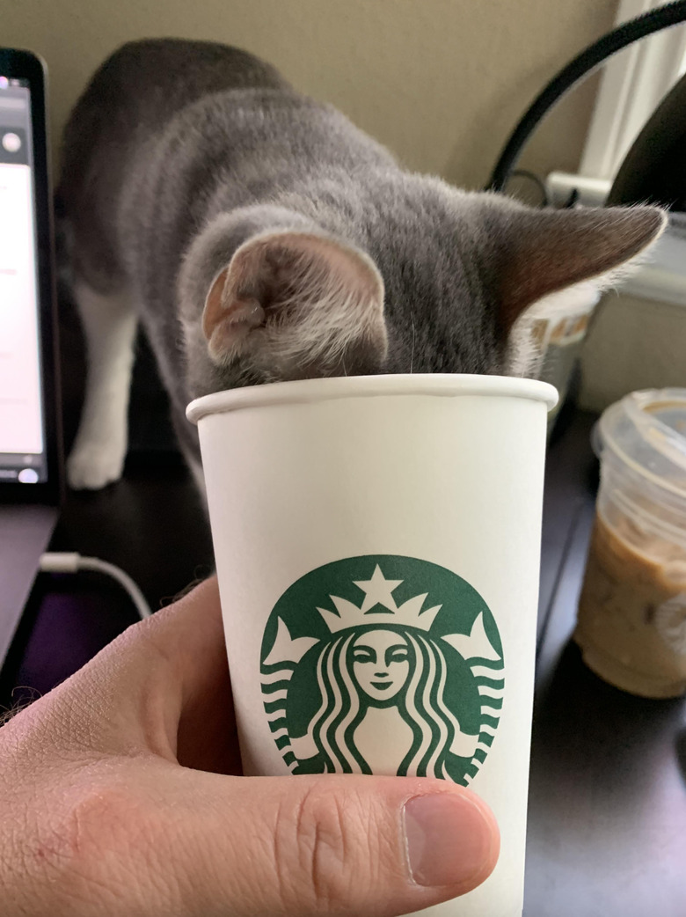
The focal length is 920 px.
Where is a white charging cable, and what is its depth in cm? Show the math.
Pixel: (100, 568)
Edges: (43, 553), (149, 606)
Size in the image = sqrt((149 - 43)^2 + (606 - 553)^2) = 119 px
Real size: about 5.7 cm
Depth = focal length * real size / size in the image = 920 * 5.7 / 119 = 44.1 cm
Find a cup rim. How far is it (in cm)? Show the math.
Pixel: (370, 389)
Edges: (186, 408), (549, 384)
Size in the image = sqrt((549 - 186)^2 + (408 - 384)^2) = 364 px
Real size: about 9.0 cm
Depth = focal length * real size / size in the image = 920 * 9.0 / 364 = 22.7 cm
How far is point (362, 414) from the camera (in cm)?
22.6
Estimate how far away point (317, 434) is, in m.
0.228
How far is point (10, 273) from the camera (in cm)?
39.3
